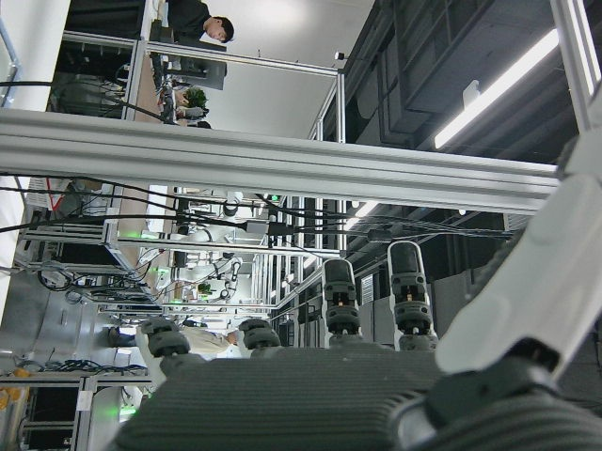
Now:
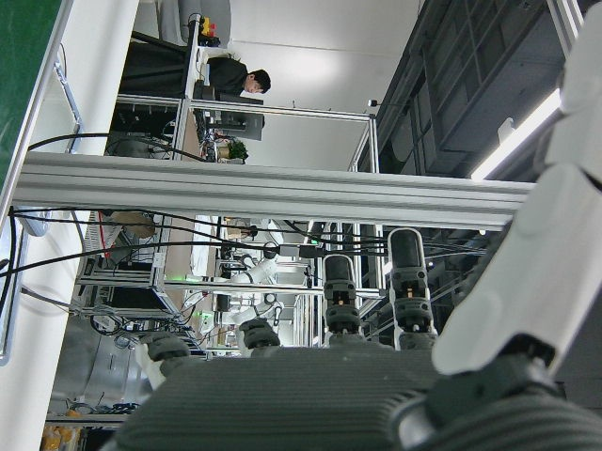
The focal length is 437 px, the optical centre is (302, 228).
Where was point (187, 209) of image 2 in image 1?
[144, 178]
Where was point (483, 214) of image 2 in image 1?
[466, 194]
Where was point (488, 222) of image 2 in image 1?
[471, 202]
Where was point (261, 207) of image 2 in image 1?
[231, 179]
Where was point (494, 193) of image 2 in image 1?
[477, 170]
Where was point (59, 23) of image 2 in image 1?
out of view
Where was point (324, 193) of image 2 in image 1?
[300, 165]
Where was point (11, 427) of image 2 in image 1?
out of view
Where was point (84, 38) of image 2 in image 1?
out of view
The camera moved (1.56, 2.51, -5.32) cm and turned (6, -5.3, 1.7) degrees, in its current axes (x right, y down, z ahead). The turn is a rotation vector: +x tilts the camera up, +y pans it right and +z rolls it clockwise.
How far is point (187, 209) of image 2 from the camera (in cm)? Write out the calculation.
In image 1: (144, 178)
Lens distortion: small
With the camera's turn undone = (144, 178) rotated by (-6, 5.3, -1.7) degrees = (188, 229)
Parallax in y = 229 - 209 = 20 px
Pixels from centre = 229 - 228 = 1 px
Depth = (focal length · move down - pixels from centre · move ahead) / parallax = (437 · 2.51 - 1 · (-5.32)) / 20 = (1096.87 - (-5.32)) / 20 = 1102.19 / 20 = 55.1 cm
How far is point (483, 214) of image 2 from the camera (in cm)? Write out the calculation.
In image 1: (466, 194)
Lens distortion: small
With the camera's turn undone = (466, 194) rotated by (-6, 5.3, -1.7) degrees = (513, 234)
Parallax in x = 513 - 483 = 30 px
Pixels from centre = 513 - 302 = 211 px
Depth = (focal length · move right - pixels from centre · move ahead) / parallax = (437 · 1.56 - 211 · (-5.32)) / 30 = (681.72 - (-1122.52)) / 30 = 1804.24 / 30 = 60.1 cm
